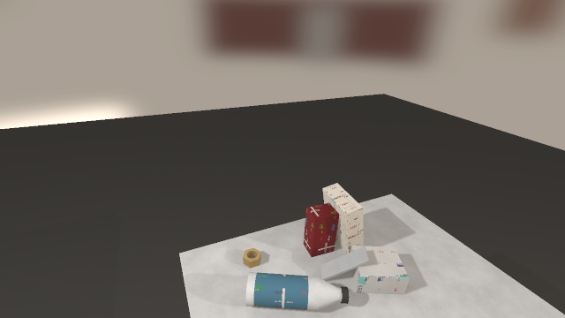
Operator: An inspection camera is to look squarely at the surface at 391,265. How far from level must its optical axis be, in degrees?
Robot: 90°
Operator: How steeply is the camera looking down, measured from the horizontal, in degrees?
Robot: 26°
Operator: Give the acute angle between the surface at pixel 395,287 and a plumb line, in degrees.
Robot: 0°
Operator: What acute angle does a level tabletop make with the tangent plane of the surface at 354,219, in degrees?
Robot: 90°
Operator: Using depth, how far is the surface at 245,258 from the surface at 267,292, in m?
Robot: 0.130 m
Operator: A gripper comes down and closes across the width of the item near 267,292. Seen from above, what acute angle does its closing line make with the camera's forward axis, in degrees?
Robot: 3°
